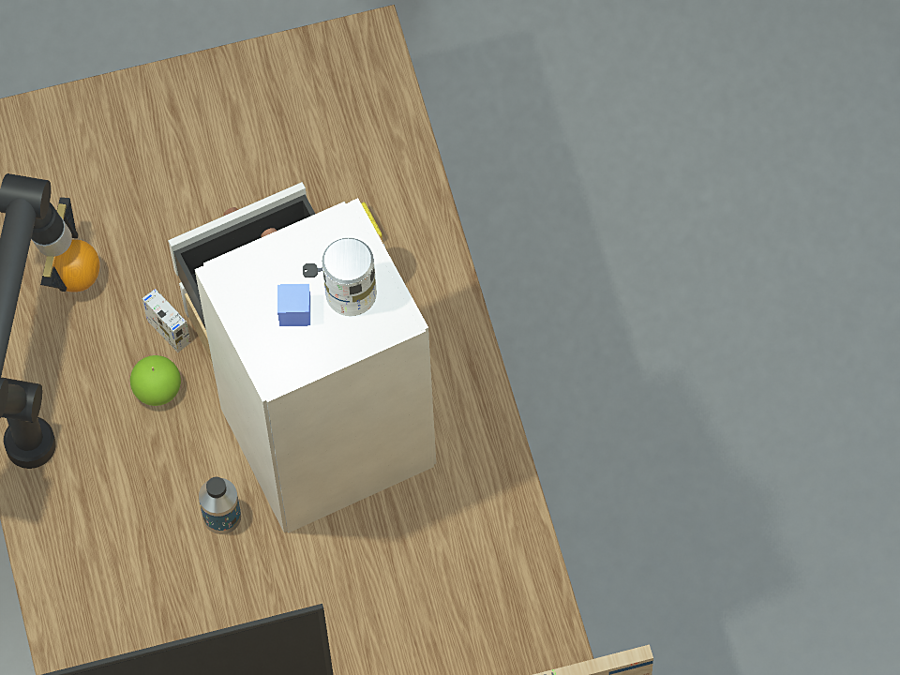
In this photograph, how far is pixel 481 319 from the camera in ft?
18.012

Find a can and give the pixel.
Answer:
(349,277)

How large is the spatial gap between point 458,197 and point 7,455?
1272 millimetres

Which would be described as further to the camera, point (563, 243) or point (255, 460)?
point (563, 243)

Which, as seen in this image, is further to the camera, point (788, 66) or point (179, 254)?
point (788, 66)

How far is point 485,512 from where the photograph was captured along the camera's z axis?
210.34 inches

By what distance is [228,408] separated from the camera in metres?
5.335

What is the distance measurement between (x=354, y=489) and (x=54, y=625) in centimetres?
50.3

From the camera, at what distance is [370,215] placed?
5542mm

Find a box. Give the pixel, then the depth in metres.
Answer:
[166,321], 5.412 metres

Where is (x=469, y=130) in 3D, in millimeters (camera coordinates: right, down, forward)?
(36, -384, 6408)

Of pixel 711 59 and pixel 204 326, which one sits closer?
pixel 204 326

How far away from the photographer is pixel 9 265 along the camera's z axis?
5122 mm

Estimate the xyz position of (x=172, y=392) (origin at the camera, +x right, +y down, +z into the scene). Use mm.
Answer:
(-433, 86, 5394)

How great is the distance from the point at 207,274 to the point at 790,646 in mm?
1473

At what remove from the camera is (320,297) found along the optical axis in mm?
4977

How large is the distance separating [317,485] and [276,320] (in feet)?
1.212

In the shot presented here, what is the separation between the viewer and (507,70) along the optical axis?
6464mm

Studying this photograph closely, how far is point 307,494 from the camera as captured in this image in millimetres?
5243
